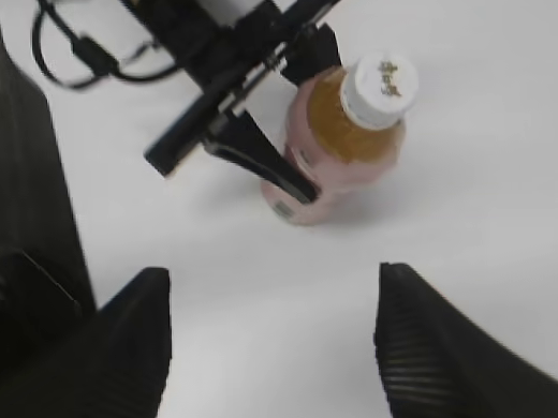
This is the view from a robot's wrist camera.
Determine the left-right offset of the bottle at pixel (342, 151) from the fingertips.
Right by 0.035 meters.
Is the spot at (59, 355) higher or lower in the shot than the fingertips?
Lower.
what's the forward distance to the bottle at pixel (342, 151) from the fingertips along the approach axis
Approx. 0.147 meters.
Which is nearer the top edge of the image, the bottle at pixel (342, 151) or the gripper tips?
The bottle at pixel (342, 151).
